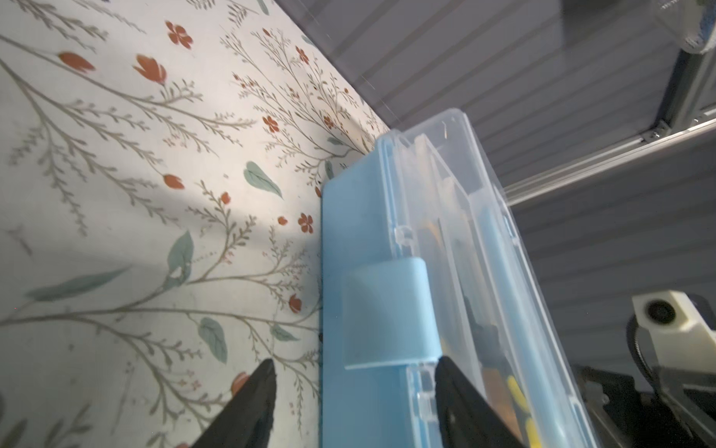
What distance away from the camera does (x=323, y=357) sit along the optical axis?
7.02 inches

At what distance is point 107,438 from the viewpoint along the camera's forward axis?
9.1 cm

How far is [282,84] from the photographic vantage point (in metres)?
0.243

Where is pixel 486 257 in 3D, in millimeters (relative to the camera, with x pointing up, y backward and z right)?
(-18, -148, 72)

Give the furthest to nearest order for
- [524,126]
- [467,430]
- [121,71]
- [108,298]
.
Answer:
[524,126]
[121,71]
[108,298]
[467,430]

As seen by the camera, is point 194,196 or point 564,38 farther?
point 564,38

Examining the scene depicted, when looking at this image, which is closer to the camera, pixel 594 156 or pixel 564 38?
pixel 564 38

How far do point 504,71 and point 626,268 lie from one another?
0.483 m

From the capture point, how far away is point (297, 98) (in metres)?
0.255

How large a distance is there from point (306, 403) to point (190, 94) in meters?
0.191

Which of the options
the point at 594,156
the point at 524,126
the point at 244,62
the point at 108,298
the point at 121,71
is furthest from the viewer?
the point at 594,156

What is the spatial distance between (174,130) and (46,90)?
0.047m

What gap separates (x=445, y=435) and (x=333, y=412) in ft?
0.311

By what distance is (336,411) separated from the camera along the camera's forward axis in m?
0.156

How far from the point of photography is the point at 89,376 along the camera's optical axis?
92 mm

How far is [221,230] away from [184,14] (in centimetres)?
14.7

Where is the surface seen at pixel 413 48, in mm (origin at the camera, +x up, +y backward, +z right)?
(244, -387, 83)

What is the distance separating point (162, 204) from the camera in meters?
0.129

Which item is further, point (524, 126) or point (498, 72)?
point (524, 126)

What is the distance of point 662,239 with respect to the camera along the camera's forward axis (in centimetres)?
54.1

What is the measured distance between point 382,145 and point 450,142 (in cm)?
4.7

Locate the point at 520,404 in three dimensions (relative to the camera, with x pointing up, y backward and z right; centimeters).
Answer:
(-8.2, -12.7, 7.9)

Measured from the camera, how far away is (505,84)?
1.489ft
